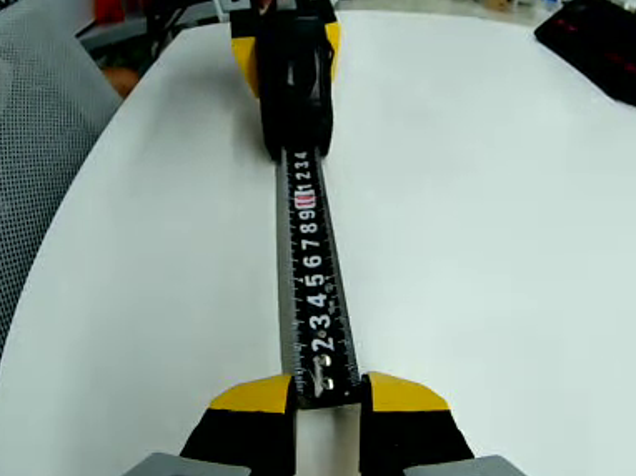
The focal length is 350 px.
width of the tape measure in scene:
0.025 m
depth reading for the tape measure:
0.121 m
